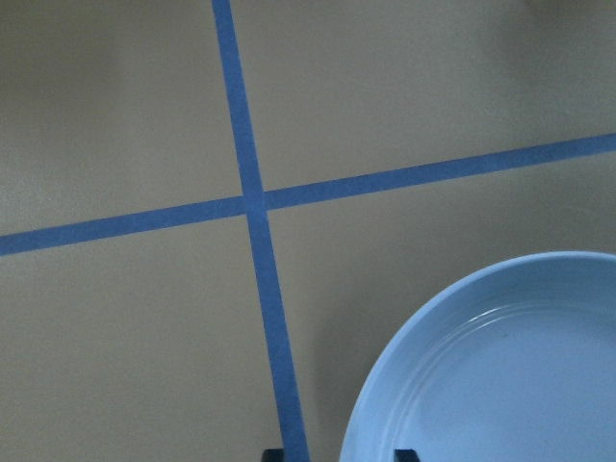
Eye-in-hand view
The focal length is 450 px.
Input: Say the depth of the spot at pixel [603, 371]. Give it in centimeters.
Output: It's roughly 19.1 cm from the lens.
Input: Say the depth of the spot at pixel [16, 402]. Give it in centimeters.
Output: It's roughly 19.0 cm from the lens.
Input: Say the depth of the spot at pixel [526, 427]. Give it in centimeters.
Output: It's roughly 18.6 cm from the lens.
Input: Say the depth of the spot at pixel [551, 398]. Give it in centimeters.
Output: It's roughly 18.9 cm from the lens.
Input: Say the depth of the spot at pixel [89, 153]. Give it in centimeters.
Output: It's roughly 22.2 cm from the lens.
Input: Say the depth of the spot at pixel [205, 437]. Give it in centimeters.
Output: It's roughly 18.8 cm from the lens.
